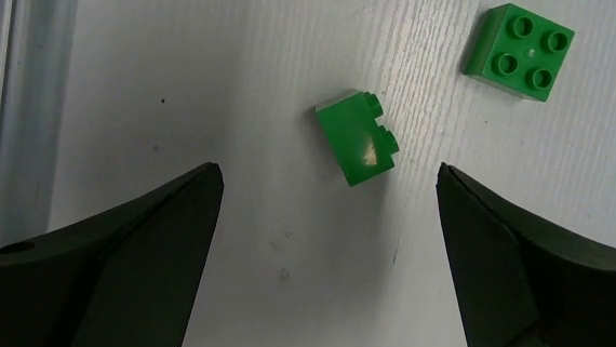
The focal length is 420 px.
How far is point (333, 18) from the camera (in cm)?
18.2
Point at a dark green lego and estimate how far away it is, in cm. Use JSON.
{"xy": [520, 51], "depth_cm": 17.2}
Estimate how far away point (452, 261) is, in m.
0.127
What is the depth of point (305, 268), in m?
0.196
